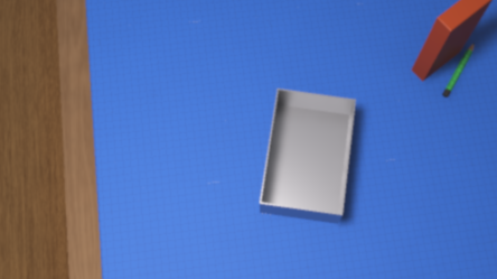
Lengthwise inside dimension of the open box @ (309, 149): 5.9 inches
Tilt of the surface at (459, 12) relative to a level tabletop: 0°
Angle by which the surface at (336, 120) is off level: 0°
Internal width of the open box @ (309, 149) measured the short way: 3.8 inches
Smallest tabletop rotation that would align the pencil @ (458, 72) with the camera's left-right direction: 59°
